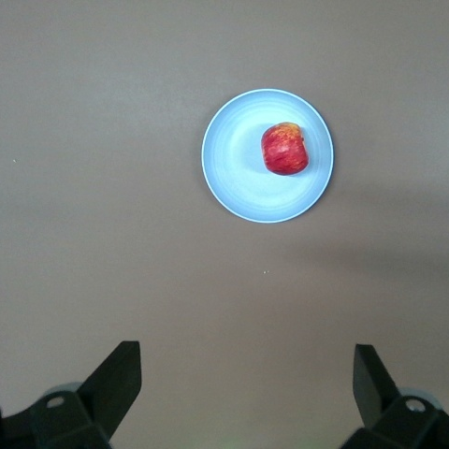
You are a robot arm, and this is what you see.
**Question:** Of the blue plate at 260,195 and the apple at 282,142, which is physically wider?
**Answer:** the blue plate

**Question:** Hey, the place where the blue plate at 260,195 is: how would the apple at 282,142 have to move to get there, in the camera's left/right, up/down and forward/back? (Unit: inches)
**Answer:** 1.3 inches left, 2.5 inches down and 3.4 inches forward

